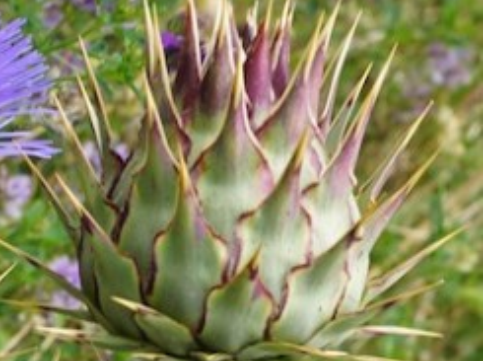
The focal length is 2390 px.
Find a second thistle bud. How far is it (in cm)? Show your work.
Pixel: (233, 198)
Endpoints: (186, 360), (288, 4)
Size in pixels = √((288 − 186)² + (360 − 4)²) = 370 px
Physical size ≈ 5.7 cm
Depth = focal length × physical size ÷ size in pixels = 2390 × 5.7 ÷ 370 = 36.8 cm
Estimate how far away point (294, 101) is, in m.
0.368
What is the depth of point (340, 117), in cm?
38.0
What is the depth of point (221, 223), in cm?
36.3
